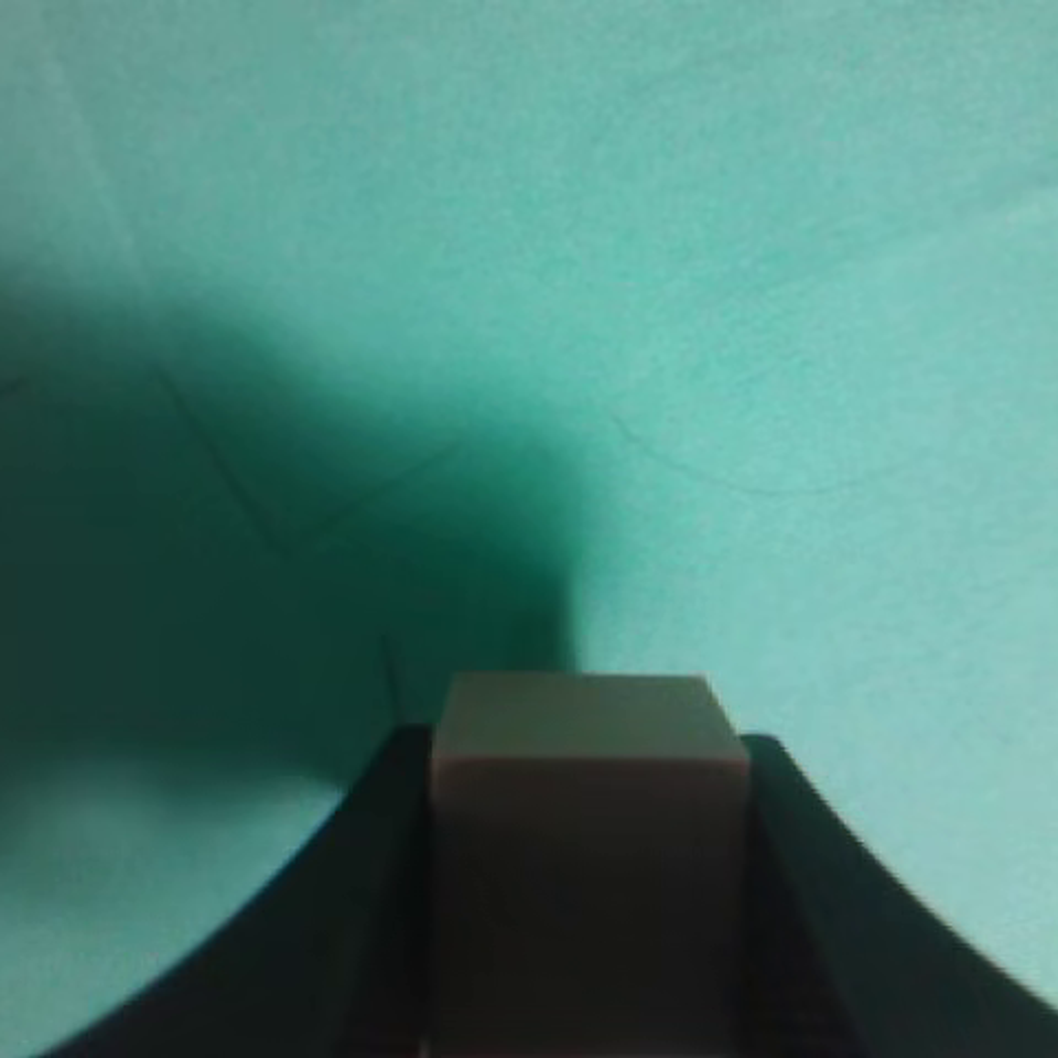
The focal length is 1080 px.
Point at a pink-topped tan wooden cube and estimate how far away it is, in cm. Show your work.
Position in the image: (589, 794)
Endpoints: (434, 864), (740, 867)
Span in pixels = √((740 - 434)² + (867 - 864)²) = 306 px
Actual span ≈ 2.7 cm
Depth = focal length · actual span / span in pixels = 1080 · 2.7 / 306 = 9.5 cm
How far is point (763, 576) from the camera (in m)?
0.143
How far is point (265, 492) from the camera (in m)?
0.134
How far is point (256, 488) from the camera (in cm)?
13.3
